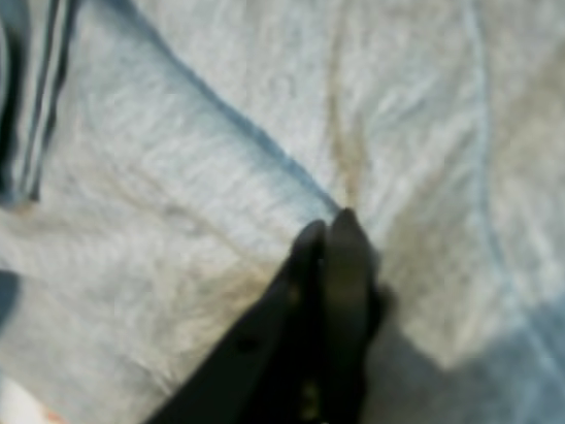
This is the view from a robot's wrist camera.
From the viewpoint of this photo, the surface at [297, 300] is 90 mm away.
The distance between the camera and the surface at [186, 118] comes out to 133 mm.
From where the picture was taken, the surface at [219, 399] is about 72 mm away.
